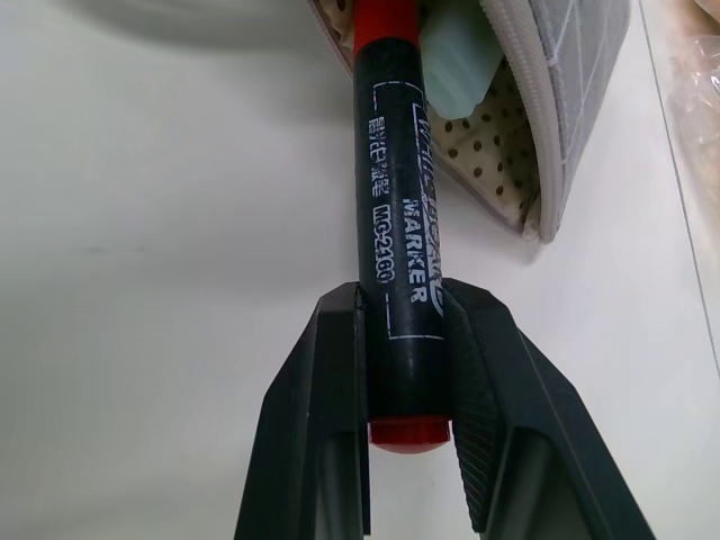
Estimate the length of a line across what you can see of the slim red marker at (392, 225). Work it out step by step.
Physical size ≈ 1.7 cm
Edge pixels: (358, 228), (436, 222)
Size in the image = √((436 - 358)² + (228 - 222)²) = 78 px
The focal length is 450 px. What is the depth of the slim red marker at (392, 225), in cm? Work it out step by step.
Depth = focal length × physical size / size in the image = 450 × 1.7 / 78 = 9.8 cm
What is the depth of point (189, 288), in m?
0.124
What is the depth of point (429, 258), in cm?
9.1
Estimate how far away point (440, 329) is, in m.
0.086
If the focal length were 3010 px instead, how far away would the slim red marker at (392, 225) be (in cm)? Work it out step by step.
Depth = focal length × physical size / size in the image = 3010 × 1.7 / 78 = 65.6 cm
